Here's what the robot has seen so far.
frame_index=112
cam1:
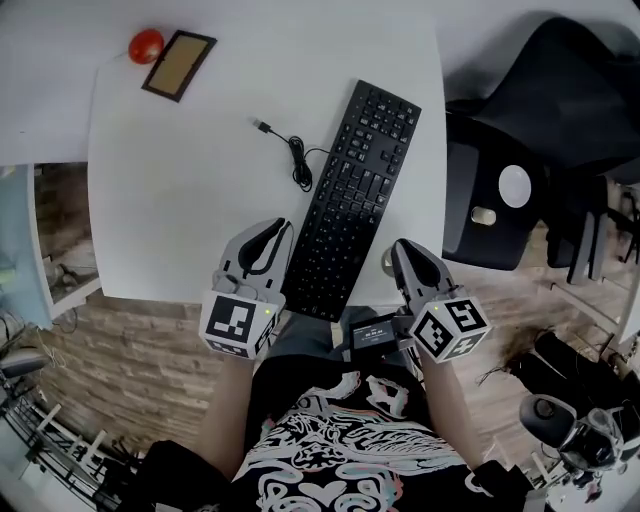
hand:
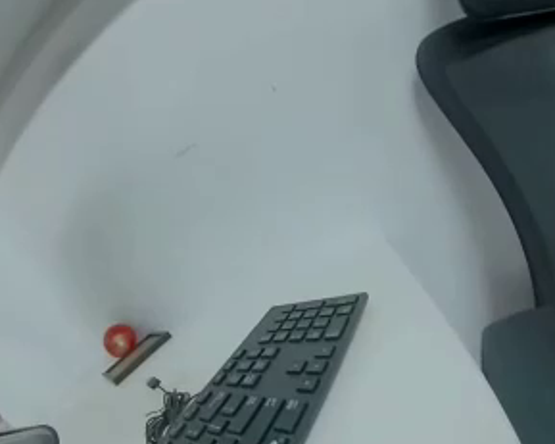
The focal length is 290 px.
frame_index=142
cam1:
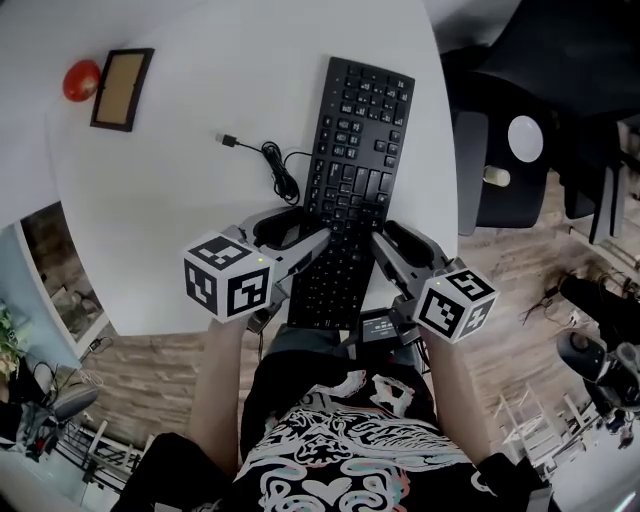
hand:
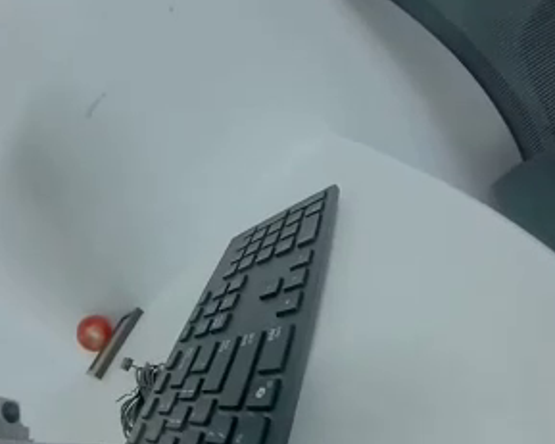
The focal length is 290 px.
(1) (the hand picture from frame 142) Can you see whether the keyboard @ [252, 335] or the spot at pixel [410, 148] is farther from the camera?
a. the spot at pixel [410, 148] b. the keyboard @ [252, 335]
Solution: a.
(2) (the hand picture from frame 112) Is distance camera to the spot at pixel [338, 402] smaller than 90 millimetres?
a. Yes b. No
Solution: b.
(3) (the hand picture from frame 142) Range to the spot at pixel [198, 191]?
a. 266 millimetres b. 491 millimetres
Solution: b.
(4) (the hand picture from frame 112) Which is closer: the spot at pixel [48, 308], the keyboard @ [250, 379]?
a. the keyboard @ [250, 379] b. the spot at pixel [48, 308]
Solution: a.
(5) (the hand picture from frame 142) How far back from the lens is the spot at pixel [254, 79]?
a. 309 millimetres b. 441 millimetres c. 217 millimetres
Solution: b.
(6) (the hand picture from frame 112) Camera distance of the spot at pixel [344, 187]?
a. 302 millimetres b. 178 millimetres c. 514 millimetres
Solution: c.
